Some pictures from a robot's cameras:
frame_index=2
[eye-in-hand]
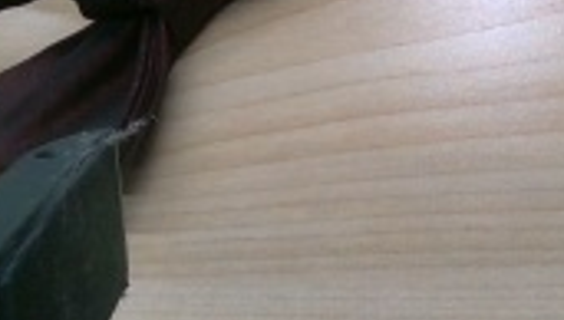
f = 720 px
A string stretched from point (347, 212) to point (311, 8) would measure 7cm.
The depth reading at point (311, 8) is 19cm.
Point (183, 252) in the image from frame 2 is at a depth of 15cm.
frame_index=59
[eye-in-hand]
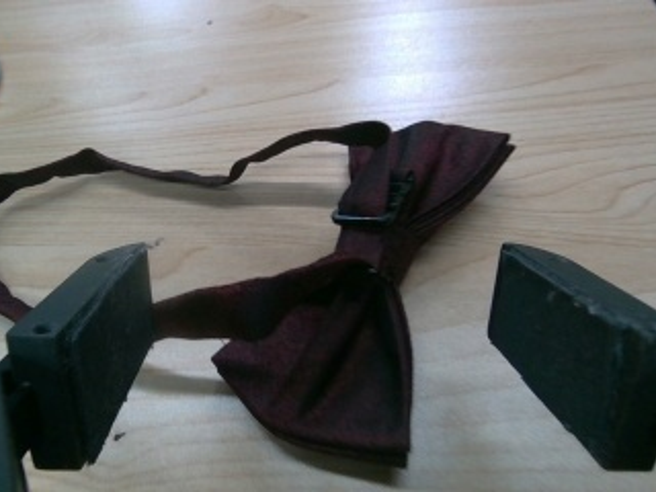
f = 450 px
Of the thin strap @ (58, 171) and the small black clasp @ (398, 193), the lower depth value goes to the small black clasp.
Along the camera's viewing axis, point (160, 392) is 13cm out.
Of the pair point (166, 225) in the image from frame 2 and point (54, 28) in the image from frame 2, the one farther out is point (54, 28) in the image from frame 2.
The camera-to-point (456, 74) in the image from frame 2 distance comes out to 17cm.
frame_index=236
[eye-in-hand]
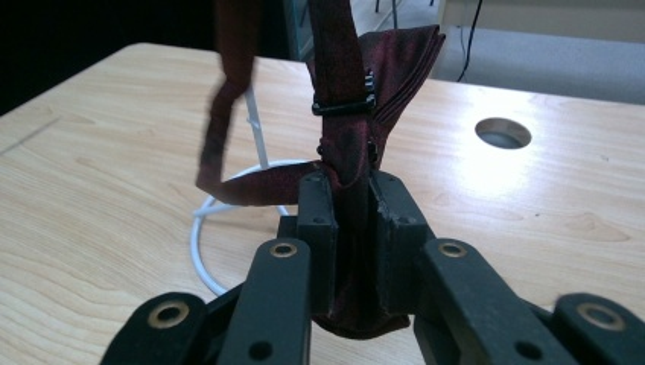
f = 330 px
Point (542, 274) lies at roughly 21cm from the camera.
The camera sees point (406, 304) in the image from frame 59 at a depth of 15cm.
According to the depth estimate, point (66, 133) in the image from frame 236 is 36cm from the camera.
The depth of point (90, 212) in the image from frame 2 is 9cm.
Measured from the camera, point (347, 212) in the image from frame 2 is 15cm away.
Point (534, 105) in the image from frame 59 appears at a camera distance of 19cm.
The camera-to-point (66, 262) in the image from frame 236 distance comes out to 24cm.
